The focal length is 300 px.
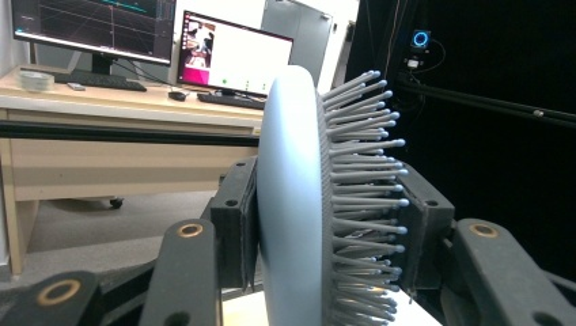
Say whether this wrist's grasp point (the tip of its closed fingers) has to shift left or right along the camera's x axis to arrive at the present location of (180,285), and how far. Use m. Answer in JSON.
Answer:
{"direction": "left", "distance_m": 0.030}

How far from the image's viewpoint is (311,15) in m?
4.066

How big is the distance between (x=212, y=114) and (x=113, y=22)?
25.02 inches

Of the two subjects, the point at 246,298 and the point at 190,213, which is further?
the point at 190,213

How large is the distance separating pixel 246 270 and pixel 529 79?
50.13 inches

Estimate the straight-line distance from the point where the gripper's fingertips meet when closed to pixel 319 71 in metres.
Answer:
4.638

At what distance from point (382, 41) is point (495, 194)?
2.532 feet

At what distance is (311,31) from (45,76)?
371.0 centimetres

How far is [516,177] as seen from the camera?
1030 millimetres

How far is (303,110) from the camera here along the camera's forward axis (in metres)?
0.084

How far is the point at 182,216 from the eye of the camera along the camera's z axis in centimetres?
179.8

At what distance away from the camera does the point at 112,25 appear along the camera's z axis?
134.3 centimetres

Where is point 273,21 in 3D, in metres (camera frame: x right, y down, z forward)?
(-0.199, -1.869, 3.868)

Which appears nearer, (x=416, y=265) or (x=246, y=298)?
(x=416, y=265)

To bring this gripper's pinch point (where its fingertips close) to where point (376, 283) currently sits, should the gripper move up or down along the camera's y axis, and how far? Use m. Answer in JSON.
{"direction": "down", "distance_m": 0.026}

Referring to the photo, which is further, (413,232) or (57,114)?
(57,114)

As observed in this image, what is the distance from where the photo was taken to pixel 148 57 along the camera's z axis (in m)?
1.461

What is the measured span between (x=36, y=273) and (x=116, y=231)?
37.5cm

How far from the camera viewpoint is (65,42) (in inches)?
50.52

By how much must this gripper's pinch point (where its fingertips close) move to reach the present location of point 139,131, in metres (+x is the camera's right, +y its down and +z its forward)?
(-0.474, -0.107, 0.799)

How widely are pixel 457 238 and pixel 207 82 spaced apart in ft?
5.438

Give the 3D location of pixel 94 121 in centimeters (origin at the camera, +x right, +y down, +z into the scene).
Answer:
(-70.7, -15.1, 106.5)

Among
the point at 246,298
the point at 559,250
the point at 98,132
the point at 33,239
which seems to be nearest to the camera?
the point at 246,298

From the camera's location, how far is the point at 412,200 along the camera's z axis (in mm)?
83

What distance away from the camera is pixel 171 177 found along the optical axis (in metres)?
1.366

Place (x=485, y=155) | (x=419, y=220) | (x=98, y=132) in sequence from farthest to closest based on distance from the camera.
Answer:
(x=485, y=155), (x=98, y=132), (x=419, y=220)

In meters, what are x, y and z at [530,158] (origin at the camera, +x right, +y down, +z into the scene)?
(0.819, -0.016, 0.991)
